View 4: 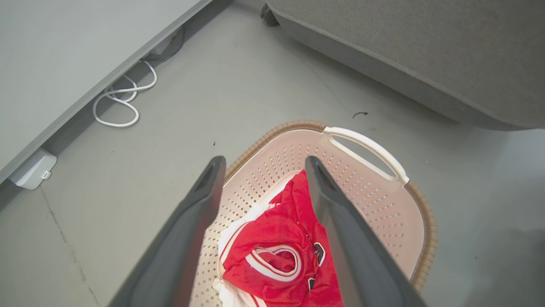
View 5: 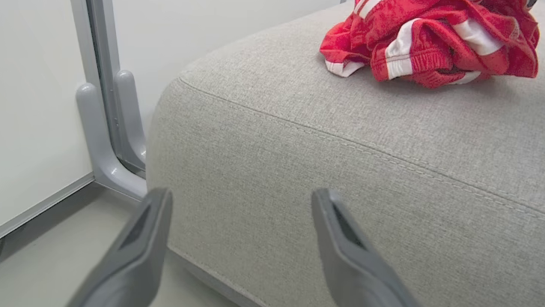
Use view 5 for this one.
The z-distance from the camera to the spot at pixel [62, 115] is 56.3 cm.
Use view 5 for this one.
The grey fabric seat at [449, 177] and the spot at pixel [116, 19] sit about 56.2 cm from each other.
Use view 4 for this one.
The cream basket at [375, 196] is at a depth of 28.9 cm.
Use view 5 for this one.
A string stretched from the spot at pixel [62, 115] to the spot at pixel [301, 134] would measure 43.5 cm.
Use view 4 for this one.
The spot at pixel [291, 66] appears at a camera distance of 53.3 cm.
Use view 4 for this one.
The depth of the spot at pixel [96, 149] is 49.1 cm.
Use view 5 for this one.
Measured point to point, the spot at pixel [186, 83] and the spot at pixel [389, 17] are 21.3 cm apart.
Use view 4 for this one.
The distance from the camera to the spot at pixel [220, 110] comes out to 49.8 cm.
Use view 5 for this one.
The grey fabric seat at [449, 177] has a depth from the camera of 27.1 cm.
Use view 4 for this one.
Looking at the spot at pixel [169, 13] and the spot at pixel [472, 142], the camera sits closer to the spot at pixel [472, 142].
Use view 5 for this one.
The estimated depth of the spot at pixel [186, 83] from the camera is 39.9 cm.
